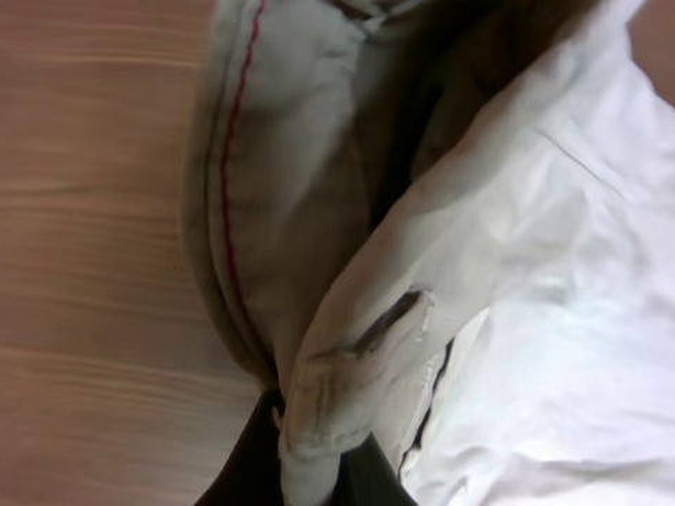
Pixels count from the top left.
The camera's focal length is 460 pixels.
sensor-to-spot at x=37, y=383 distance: 321mm
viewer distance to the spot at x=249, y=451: 66mm
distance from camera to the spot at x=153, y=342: 323mm
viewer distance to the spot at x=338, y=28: 256mm
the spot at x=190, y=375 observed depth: 327mm
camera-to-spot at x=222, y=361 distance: 327mm
